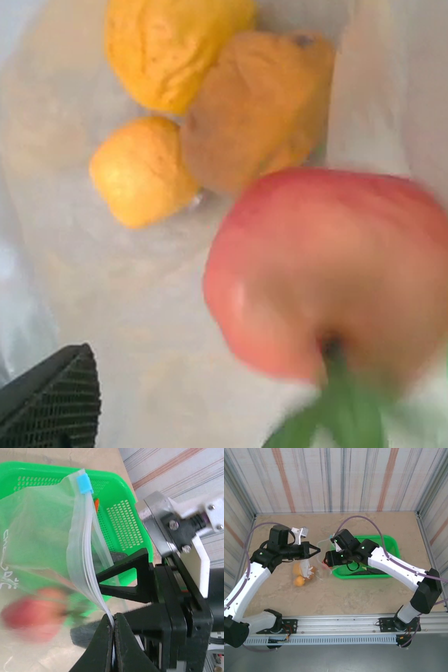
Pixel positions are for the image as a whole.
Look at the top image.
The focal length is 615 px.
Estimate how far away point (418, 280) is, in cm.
12.5
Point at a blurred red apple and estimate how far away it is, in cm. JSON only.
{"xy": [333, 272], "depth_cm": 12.2}
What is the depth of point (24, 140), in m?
0.40
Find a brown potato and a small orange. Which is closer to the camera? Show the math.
Brown potato: pixel (263, 109), depth ≈ 25.6 cm
Small orange: pixel (139, 172), depth ≈ 29.5 cm
Compare the depths: 25.6 < 29.5
Answer: brown potato
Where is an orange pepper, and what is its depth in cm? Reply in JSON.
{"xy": [173, 24], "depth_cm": 27.4}
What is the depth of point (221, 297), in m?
0.13
